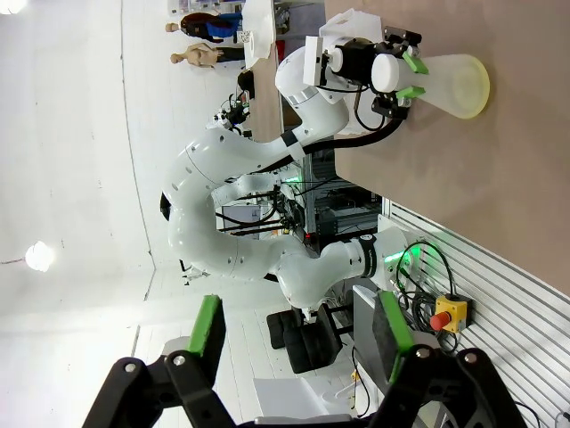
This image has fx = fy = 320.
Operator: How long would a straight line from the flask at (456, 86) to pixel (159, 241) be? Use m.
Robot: about 3.9 metres
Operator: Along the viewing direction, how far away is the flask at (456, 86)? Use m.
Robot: about 0.4 metres
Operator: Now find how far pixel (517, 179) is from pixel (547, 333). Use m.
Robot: about 0.3 metres
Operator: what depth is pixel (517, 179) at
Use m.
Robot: about 0.4 metres
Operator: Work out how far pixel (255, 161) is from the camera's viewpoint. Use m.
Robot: about 0.6 metres
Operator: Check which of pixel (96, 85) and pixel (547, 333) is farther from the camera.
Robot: pixel (96, 85)
